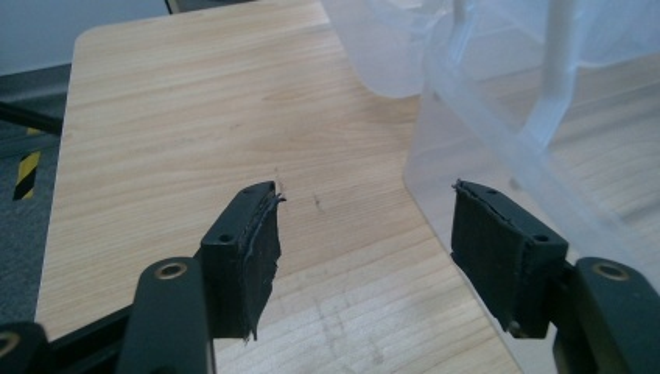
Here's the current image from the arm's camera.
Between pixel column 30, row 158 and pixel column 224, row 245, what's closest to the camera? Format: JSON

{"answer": "pixel column 224, row 245"}

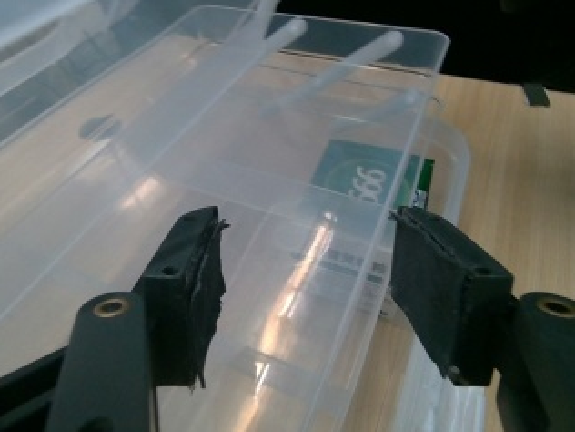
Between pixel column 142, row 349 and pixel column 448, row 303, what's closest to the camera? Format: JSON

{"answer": "pixel column 142, row 349"}

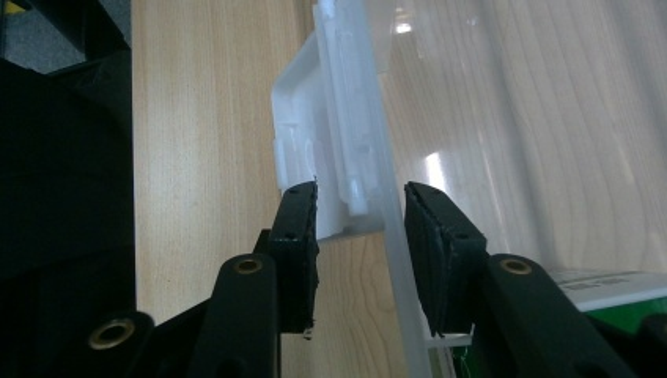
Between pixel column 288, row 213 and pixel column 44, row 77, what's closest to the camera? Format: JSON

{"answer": "pixel column 288, row 213"}

